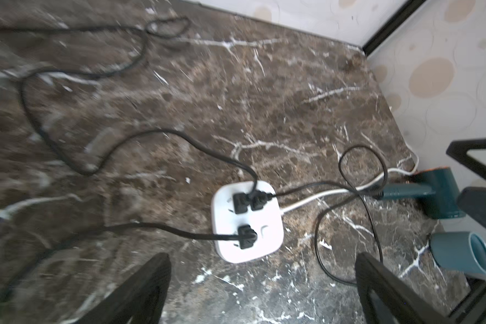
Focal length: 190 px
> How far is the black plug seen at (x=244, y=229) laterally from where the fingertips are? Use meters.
0.022 m to the left
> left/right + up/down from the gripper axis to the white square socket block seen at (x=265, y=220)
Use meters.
0.005 m to the right / 0.108 m down
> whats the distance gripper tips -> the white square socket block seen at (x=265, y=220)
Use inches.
roughly 7.0 in
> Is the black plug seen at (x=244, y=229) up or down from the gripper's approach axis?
down
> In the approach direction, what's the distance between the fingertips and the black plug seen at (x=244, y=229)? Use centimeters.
roughly 11.8 cm
